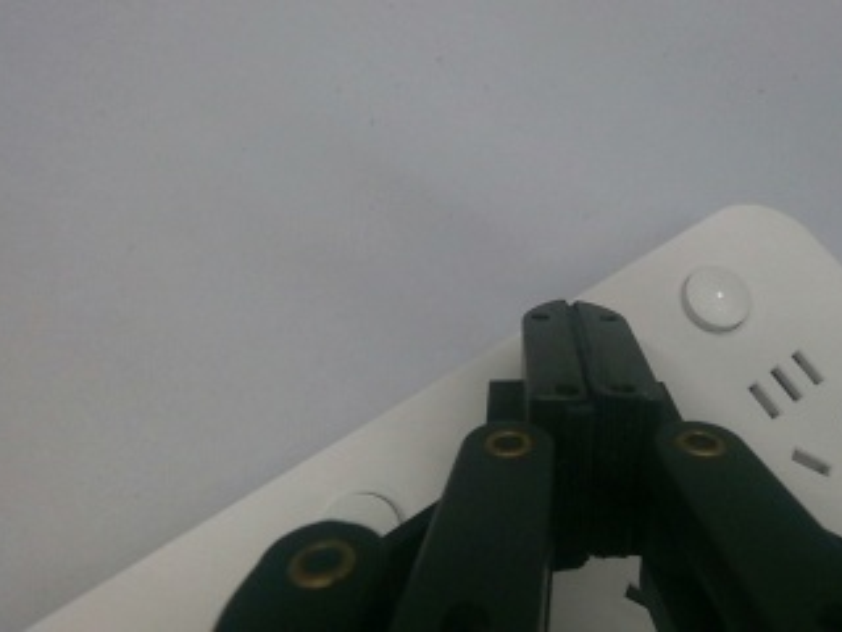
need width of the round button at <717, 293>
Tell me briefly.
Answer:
Best guess: 14 mm.
